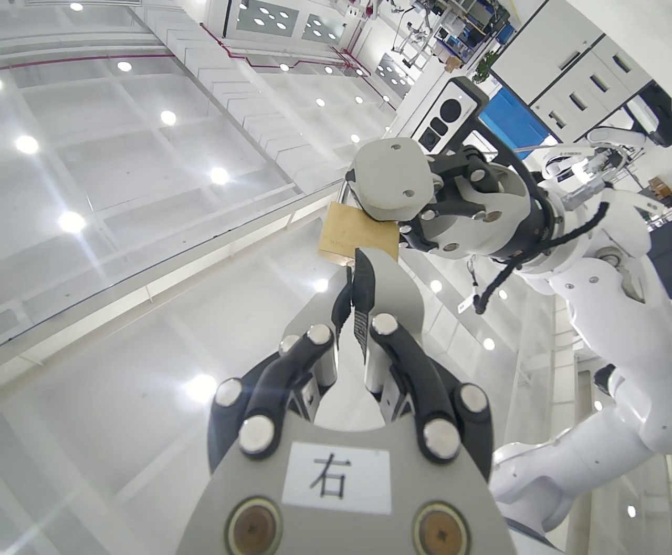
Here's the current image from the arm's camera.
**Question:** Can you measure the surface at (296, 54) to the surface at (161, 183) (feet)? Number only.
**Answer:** 14.9

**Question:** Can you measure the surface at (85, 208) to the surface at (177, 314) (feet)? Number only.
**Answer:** 5.2

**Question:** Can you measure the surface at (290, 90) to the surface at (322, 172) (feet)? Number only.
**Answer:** 7.2

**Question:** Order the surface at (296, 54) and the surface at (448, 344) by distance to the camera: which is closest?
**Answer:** surface at (448, 344)

